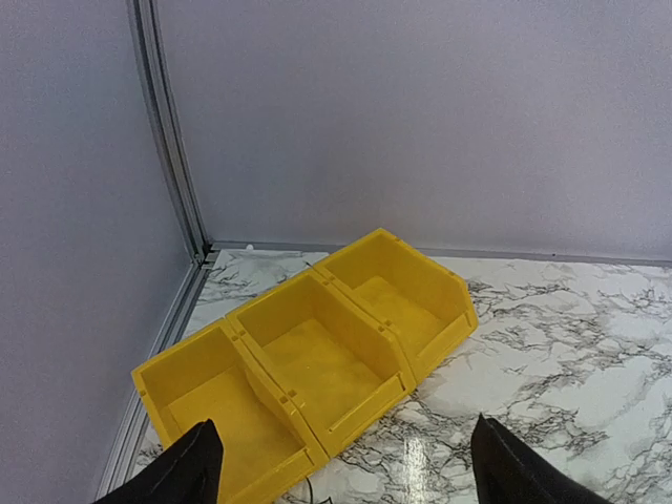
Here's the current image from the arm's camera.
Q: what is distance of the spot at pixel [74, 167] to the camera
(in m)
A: roughly 0.303 meters
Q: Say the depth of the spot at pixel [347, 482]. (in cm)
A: roughly 30.4 centimeters
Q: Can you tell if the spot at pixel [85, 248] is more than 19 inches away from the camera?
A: no
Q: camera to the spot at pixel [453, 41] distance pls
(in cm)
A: roughly 37.2 centimeters
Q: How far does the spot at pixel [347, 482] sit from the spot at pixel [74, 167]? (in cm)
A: roughly 43.9 centimeters
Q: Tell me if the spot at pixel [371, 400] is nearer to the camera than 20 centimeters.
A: no
